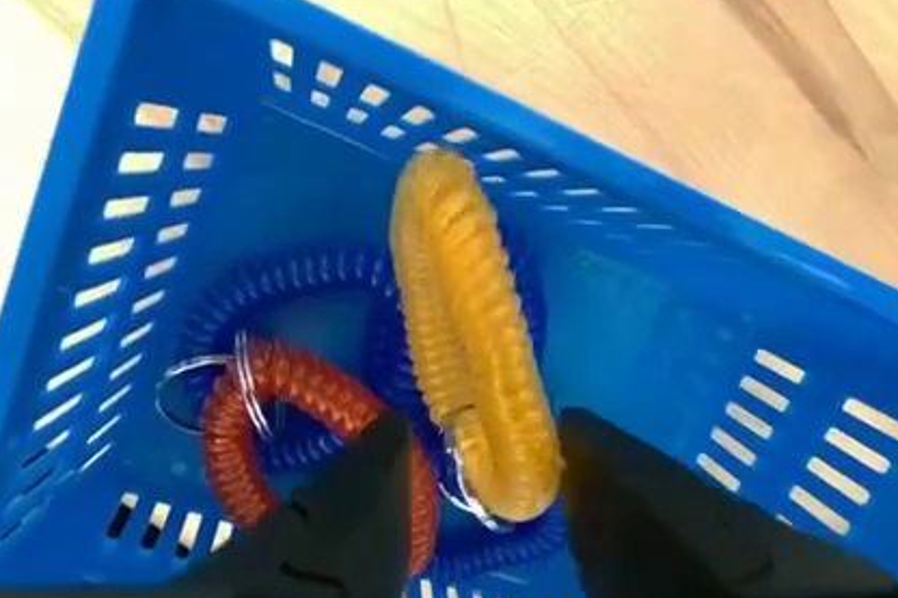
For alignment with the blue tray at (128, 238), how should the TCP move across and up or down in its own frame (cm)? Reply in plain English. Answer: It's 5.7 cm to the left and 2.9 cm up.
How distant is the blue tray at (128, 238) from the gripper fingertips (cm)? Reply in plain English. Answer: Something like 6.5 cm.
